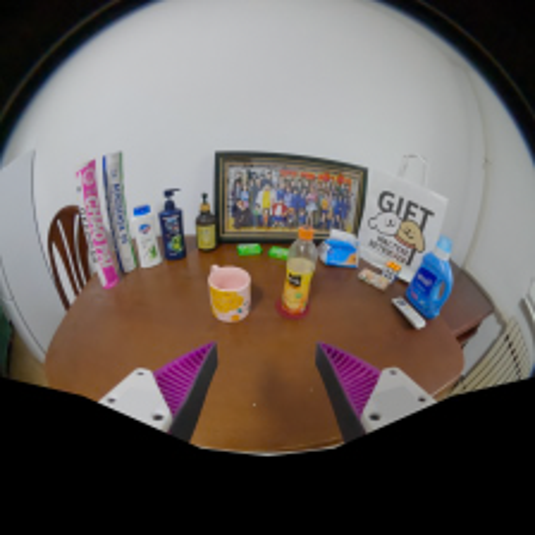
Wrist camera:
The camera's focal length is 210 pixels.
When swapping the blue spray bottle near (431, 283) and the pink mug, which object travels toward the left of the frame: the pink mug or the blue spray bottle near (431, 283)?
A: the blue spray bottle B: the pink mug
A
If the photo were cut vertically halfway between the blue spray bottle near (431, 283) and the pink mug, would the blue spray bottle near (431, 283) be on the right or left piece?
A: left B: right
B
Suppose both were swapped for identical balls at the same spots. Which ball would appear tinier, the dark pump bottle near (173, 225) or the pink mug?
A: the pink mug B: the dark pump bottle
B
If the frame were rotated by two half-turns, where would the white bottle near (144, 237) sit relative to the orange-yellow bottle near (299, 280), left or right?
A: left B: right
A
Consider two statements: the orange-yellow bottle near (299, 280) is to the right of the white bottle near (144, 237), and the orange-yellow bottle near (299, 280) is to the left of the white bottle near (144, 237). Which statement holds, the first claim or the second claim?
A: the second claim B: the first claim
B
